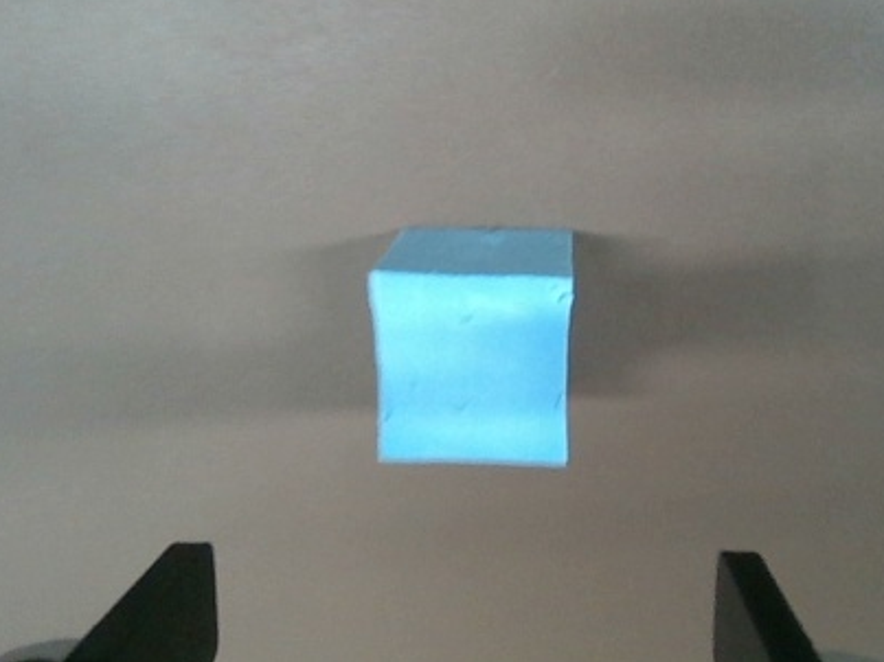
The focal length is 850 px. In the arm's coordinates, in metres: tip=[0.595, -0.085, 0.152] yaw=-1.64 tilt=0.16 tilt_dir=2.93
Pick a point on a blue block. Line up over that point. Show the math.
Blue block: at (472, 347)
Where the gripper would land: (492, 410)
Gap right in the image: about -0.005 m
Gap up in the image: about 0.020 m
Image right, in the arm's axes = (cos(yaw), sin(yaw)) = (cos(-1.64), sin(-1.64)) = (-0.069, -0.998)
Image up, in the arm's axes = (-sin(yaw), cos(yaw)) = (0.998, -0.069)
Move = gap right * image right + gap up * image up = -0.005 * (-0.069, -0.998) + 0.020 * (0.998, -0.069) = (0.020, 0.004) m
Target = tip + move = (0.595, -0.085) + (0.020, 0.004) = (0.615, -0.081) m
Distance to move = sqrt(0.020^2 + 0.004^2) = 0.02040 m
Already lined up (within 0.02 m)? 0.02040 >= 0.02, so no
